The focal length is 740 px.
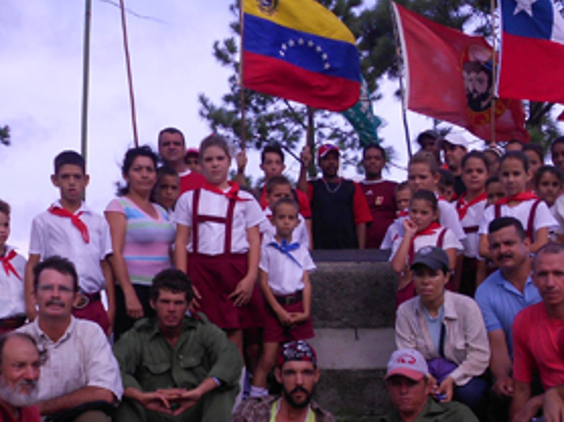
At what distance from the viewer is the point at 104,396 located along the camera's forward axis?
429cm

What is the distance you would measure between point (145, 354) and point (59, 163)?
4.92 ft

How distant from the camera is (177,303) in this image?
478cm

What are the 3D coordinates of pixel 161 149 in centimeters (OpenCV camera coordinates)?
(-101, -50, 652)

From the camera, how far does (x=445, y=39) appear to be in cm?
859

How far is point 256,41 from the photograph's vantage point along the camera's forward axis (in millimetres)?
7554

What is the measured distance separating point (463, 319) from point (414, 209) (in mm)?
1077

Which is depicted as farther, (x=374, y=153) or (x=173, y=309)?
(x=374, y=153)

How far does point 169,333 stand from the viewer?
15.9ft

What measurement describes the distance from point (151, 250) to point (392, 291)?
6.86 ft

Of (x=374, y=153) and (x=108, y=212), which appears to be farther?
(x=374, y=153)

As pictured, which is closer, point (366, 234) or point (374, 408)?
point (374, 408)

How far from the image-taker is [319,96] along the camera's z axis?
7805 mm

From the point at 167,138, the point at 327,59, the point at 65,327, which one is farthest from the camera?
the point at 327,59

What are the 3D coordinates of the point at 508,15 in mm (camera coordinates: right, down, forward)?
(2392, -2045, 7926)

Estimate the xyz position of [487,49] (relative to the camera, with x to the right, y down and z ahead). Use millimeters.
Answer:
(2451, -1896, 8894)

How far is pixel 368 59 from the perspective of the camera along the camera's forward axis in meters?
14.4

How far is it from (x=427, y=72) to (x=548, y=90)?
1.33m

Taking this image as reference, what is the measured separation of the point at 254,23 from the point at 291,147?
8811mm

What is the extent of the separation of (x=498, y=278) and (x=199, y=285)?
215cm

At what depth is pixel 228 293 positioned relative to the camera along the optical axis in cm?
548

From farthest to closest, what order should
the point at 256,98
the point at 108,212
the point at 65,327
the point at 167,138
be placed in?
1. the point at 256,98
2. the point at 167,138
3. the point at 108,212
4. the point at 65,327

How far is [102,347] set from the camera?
14.6 ft
